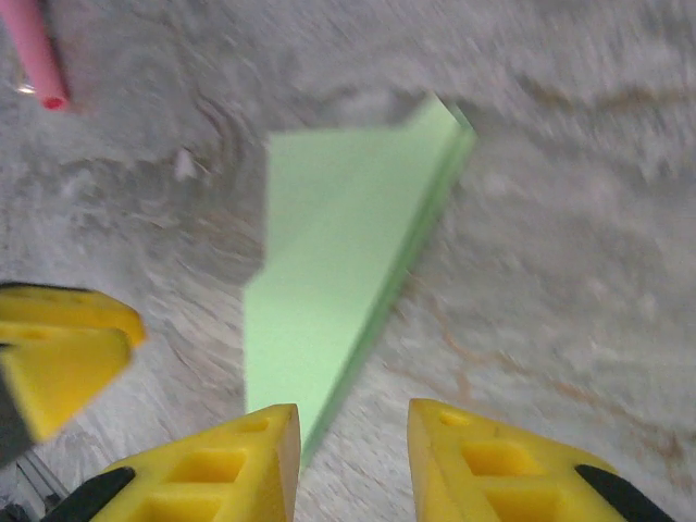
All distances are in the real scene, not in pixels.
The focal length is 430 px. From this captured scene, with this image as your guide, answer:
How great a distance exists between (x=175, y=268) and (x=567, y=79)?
0.223m

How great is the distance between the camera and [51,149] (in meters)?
0.423

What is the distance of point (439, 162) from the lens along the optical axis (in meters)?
0.131

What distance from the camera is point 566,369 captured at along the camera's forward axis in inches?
4.31

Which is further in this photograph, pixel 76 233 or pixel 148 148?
pixel 76 233

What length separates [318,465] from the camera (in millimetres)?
177

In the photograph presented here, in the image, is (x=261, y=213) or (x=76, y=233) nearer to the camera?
(x=261, y=213)

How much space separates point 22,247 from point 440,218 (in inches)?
23.80

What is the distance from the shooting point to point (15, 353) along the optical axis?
0.136 meters

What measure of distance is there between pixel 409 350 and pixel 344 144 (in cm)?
7.8

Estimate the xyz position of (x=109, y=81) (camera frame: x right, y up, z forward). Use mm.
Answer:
(-177, 133, 310)

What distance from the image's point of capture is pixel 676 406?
9.4 cm

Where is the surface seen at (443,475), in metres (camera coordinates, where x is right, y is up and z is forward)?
(0.014, -0.032, 0.064)

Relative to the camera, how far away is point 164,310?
267mm

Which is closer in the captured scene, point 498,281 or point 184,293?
point 498,281

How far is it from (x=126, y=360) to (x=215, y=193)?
94mm

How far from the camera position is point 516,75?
0.114 m

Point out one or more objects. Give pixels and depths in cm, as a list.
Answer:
- paper plane [337, 249]: 16.3 cm
